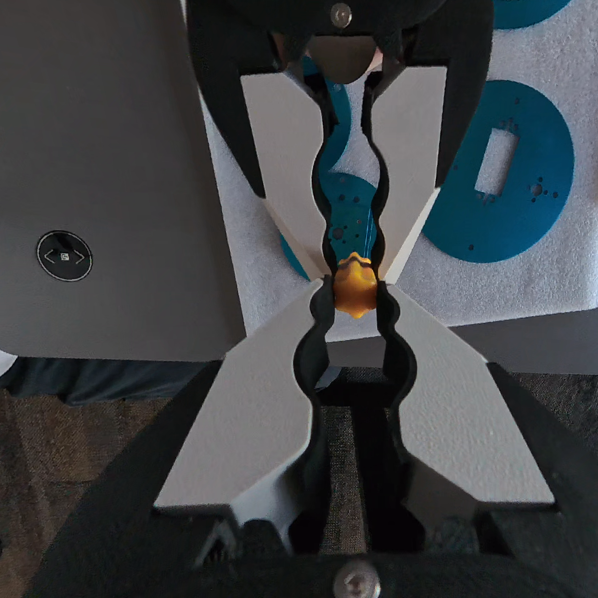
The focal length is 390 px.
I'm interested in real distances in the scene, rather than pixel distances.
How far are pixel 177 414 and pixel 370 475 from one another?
2.345 ft

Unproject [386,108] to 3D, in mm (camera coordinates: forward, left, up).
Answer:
(130, -31, 64)

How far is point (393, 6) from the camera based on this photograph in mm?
112

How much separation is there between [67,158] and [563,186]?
33.6 cm

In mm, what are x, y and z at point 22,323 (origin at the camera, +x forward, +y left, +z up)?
(312, 192, -20)

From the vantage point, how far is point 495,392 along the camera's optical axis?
0.257 feet

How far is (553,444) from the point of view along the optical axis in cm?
6.5

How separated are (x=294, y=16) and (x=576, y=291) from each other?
0.920 ft

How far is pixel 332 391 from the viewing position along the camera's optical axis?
3.591ft

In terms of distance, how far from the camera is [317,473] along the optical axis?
0.254 ft

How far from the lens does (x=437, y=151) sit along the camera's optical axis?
0.444 feet

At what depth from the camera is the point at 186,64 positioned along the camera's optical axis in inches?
10.24

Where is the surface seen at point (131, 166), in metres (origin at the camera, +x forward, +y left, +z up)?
(0.278, 0.105, 0.085)

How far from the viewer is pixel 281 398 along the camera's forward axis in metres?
0.085

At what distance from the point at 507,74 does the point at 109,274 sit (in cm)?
30.3

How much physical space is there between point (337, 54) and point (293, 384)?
0.124 m

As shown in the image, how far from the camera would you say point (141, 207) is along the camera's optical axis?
0.935 feet
